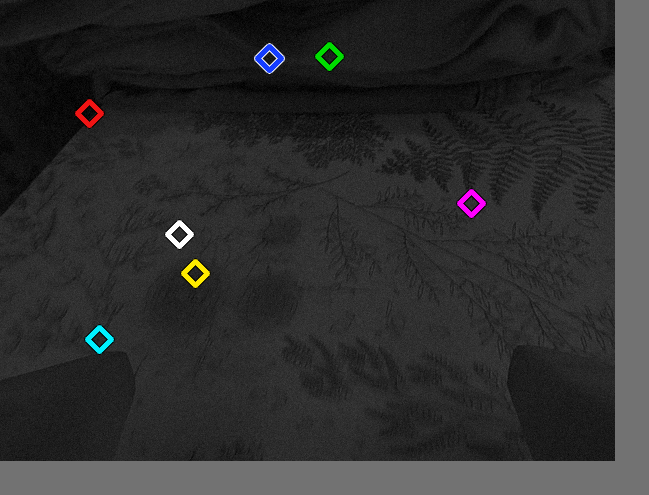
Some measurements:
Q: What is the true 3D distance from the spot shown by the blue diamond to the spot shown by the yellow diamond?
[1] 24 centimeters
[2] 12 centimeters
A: 2
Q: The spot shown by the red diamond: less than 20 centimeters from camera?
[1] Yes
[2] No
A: 2
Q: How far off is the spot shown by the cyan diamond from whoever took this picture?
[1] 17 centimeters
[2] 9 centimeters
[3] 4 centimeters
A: 1
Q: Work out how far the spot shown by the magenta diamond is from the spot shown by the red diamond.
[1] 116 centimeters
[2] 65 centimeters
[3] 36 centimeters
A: 3
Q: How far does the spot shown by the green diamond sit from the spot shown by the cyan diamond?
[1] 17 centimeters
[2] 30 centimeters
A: 1
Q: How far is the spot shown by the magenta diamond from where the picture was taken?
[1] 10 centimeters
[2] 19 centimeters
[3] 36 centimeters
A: 2
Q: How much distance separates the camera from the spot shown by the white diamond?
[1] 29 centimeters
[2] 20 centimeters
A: 2
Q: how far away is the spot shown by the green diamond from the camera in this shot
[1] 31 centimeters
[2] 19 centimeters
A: 2
